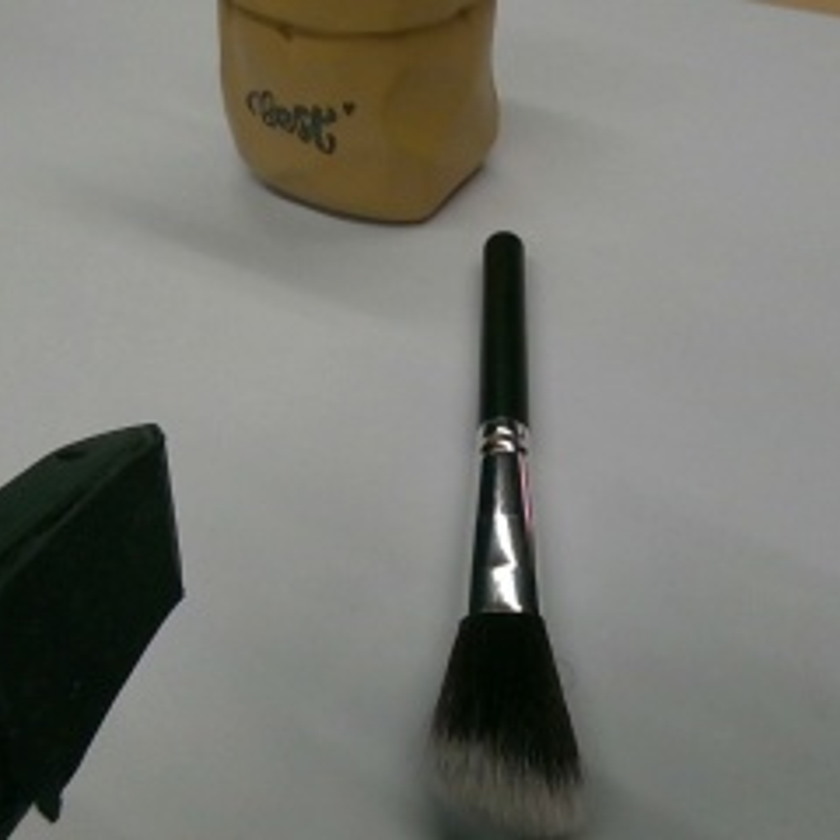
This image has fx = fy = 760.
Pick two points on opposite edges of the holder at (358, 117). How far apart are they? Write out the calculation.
True size ≈ 8.1 cm
Edges: (229, 112), (498, 112)
Size in pixels = 498 - 229 = 269 px
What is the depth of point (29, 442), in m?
0.18
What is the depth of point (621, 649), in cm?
14.3
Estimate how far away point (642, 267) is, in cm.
21.9
